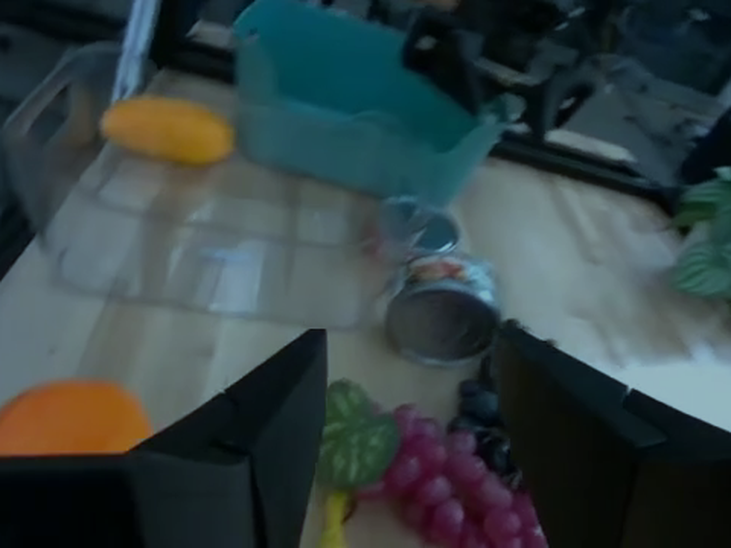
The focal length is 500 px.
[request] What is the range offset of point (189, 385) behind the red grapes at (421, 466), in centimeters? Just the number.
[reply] 4.8
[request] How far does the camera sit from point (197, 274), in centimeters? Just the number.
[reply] 37.8
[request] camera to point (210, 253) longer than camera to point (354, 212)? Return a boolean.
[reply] False
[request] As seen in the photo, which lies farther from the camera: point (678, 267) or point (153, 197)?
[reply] point (678, 267)
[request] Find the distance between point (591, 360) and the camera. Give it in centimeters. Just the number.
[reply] 44.1
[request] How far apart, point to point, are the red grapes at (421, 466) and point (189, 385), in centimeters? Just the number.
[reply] 15.0
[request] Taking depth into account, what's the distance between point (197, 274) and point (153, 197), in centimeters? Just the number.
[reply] 9.8
